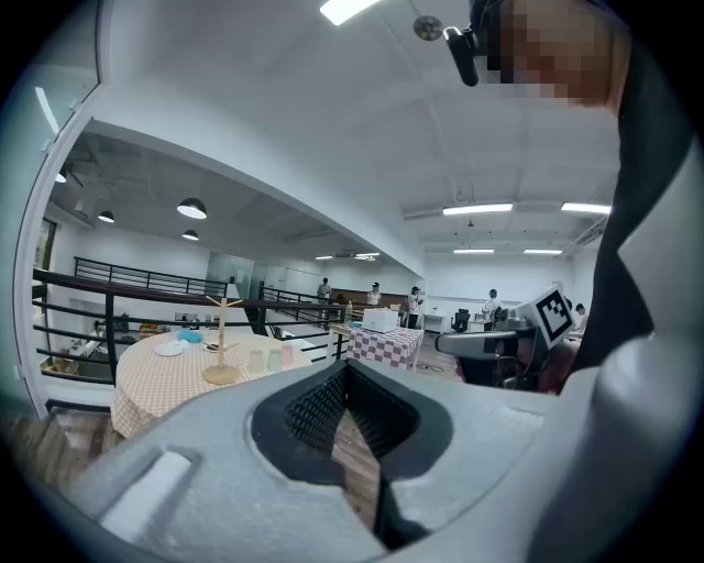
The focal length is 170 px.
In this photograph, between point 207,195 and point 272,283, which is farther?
point 272,283

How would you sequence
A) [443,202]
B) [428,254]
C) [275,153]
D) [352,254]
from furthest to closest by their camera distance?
[352,254] > [428,254] > [443,202] > [275,153]

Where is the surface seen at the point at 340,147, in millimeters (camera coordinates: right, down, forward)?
(-113, -2190, 2355)

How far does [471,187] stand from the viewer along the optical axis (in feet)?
9.22

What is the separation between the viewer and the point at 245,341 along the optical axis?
101.5 cm

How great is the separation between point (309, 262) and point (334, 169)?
523.9cm

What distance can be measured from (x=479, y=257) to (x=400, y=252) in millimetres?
3599

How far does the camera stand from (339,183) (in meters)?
2.34

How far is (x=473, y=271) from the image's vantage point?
528.6cm

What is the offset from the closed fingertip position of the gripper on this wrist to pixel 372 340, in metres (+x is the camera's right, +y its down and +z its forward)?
(0.259, 0.606, 1.591)

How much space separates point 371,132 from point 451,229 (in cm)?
375.3

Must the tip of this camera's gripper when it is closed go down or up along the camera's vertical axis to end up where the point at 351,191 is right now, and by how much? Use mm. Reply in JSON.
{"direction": "up", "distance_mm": 1507}

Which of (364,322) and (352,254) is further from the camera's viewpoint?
(352,254)

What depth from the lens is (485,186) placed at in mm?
2637

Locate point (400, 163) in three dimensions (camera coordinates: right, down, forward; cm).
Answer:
(100.9, -217.7, 268.0)

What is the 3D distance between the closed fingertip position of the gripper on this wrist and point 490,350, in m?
0.17

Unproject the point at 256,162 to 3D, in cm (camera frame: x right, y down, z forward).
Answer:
(-90.8, -117.5, 134.7)

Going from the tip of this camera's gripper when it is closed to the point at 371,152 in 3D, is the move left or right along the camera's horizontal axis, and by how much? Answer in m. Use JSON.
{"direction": "right", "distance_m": 0.421}

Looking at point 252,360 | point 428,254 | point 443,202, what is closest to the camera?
point 252,360

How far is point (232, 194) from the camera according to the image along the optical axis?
13.015 ft

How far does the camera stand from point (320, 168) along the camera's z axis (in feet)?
6.70

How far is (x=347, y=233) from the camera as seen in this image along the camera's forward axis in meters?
2.68

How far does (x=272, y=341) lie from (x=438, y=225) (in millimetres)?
5117

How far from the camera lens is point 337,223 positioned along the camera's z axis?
2337 millimetres

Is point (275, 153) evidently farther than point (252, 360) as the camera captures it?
Yes

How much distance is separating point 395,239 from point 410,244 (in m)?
1.24

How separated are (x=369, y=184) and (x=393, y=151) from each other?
78.3 cm
